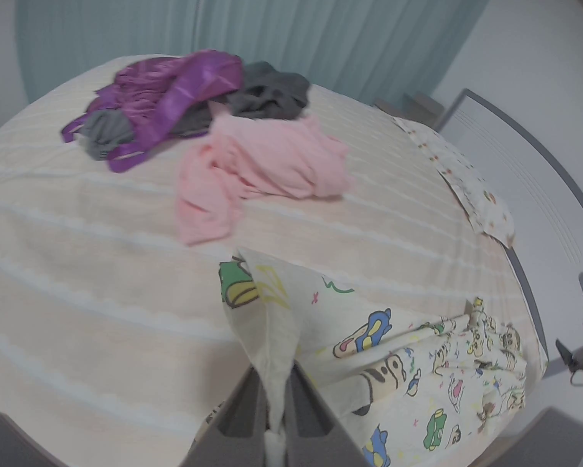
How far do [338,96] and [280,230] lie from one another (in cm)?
102.4

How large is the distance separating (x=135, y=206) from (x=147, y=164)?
86 millimetres

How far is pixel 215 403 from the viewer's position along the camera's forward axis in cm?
11.2

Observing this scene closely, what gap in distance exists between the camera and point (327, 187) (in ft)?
0.862

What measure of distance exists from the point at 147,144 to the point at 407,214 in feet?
1.545

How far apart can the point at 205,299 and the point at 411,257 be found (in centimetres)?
30.7

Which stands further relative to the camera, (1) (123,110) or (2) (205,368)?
(1) (123,110)

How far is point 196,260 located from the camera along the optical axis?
179 mm

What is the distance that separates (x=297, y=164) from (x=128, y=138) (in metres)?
0.260

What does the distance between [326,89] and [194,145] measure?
97.5 cm

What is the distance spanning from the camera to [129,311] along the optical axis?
129mm

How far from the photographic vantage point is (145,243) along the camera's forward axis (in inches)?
6.72

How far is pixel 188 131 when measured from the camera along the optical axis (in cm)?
30.3

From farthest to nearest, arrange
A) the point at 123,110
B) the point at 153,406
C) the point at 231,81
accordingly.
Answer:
the point at 231,81
the point at 123,110
the point at 153,406

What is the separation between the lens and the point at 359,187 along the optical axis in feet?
1.203

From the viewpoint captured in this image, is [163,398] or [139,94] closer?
[163,398]

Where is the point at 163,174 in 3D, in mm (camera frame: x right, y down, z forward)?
(-171, -83, 234)

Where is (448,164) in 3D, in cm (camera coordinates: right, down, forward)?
(62.8, -28.6, 67.2)

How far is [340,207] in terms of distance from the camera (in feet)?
1.001

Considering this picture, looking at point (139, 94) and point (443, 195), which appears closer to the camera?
point (139, 94)

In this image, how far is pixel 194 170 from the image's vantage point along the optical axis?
0.201 metres

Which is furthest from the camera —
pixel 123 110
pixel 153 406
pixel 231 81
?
pixel 231 81

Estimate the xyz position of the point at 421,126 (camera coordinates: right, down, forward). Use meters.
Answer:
(0.640, -0.532, 0.837)
